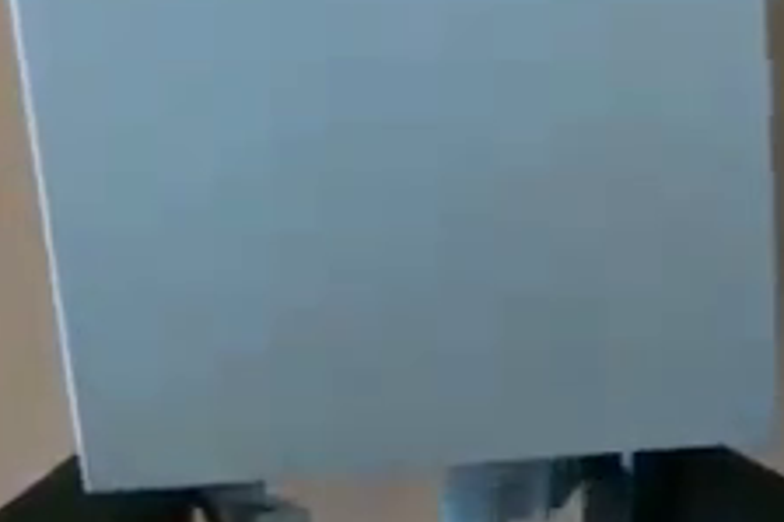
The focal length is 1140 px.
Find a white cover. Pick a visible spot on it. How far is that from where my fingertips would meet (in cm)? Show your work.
Where the fingertips would meet: pixel (384, 450), depth ~ 11.0 cm
White cover: pixel (383, 29), depth ~ 7.1 cm
Forward = object depth - fingertip depth = 7.1 - 11.0 = -3.9 cm
Right of the fingertips ~ -0.4 cm
Down from the fingertips ~ -3.3 cm
Distance = sqrt(forward**2 + right**2 + down**2) = sqrt((-3.9)**2 + (-0.4)**2 + (-3.3)**2) = 5.1 cm
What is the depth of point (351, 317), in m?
0.074
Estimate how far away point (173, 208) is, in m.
0.073
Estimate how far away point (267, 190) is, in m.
0.073
